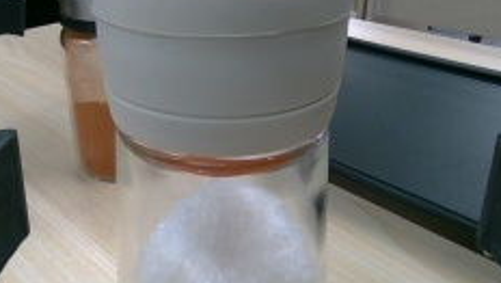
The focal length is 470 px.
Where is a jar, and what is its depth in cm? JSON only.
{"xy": [221, 9], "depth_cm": 8.5}
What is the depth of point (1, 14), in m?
0.32
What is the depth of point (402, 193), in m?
0.26
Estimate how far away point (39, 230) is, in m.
0.26
